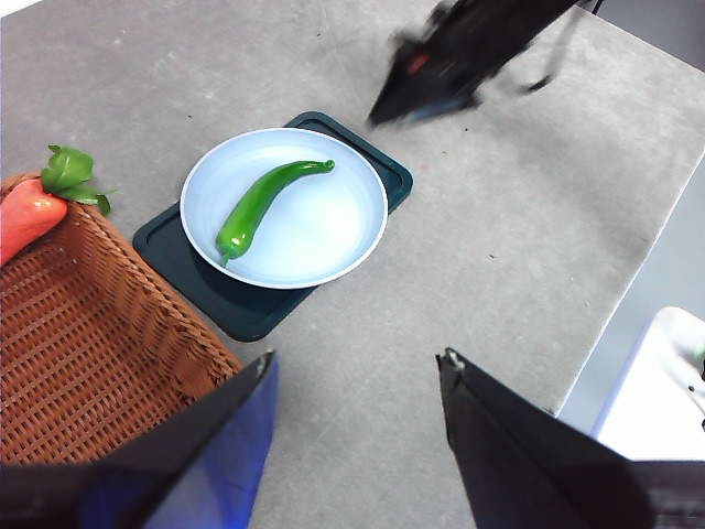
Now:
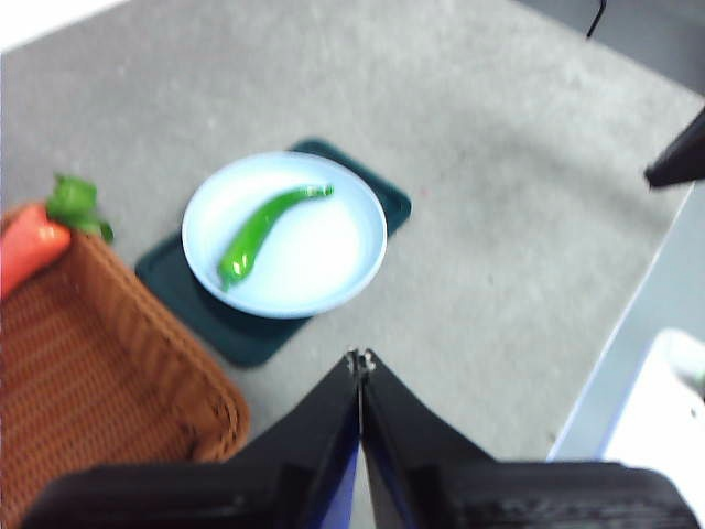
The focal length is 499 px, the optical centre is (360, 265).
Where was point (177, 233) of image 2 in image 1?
[175, 206]
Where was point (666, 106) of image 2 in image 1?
[673, 83]
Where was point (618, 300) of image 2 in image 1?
[619, 276]
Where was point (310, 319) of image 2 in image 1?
[308, 291]
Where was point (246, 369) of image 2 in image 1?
[244, 341]
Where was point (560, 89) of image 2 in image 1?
[564, 64]
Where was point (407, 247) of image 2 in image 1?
[407, 222]
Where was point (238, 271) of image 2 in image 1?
[237, 244]
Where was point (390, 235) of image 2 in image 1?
[391, 209]
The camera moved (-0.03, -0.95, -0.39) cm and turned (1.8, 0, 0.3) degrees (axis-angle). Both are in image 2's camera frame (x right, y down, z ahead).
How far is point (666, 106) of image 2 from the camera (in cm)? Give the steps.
In image 1: (673, 83)
Lens distortion: small
Corrected for the turn = (673, 83) rotated by (-1.8, 0, -0.3) degrees = (669, 99)
Disparity in y = 99 - 106 = -7 px, too small to triangulate
Depth by eye ~ 74.1 cm
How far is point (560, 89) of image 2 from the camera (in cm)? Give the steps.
In image 1: (564, 64)
Lens distortion: small
Corrected for the turn = (564, 64) rotated by (-1.8, 0, -0.3) degrees = (561, 81)
Disparity in y = 81 - 89 = -8 px, too small to triangulate
Depth by eye ~ 73.3 cm
